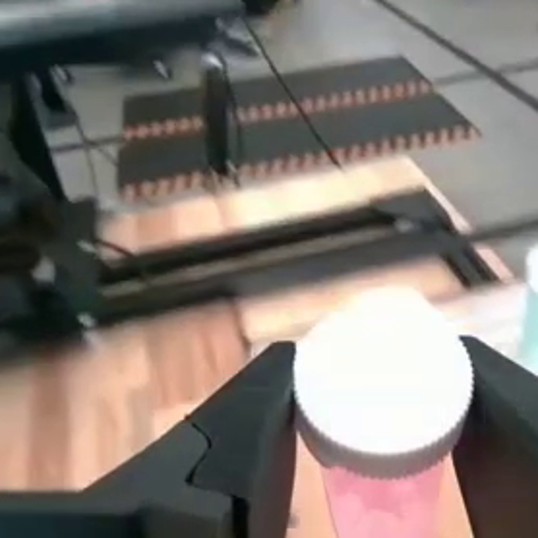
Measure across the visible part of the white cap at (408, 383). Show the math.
Physical size ≈ 2.5 cm
Edge pixels: (295, 383), (471, 383)
Size in the image = 471 - 295 = 176 px
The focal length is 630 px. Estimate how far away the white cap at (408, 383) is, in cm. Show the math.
Distance = focal length · physical size / size in the image = 630 · 2.5 / 176 = 8.9 cm
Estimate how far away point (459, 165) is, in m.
2.478
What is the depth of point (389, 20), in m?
4.019
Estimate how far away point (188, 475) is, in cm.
6.1
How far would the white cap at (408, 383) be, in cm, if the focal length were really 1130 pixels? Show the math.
Distance = focal length · physical size / size in the image = 1130 · 2.5 / 176 = 16.1 cm
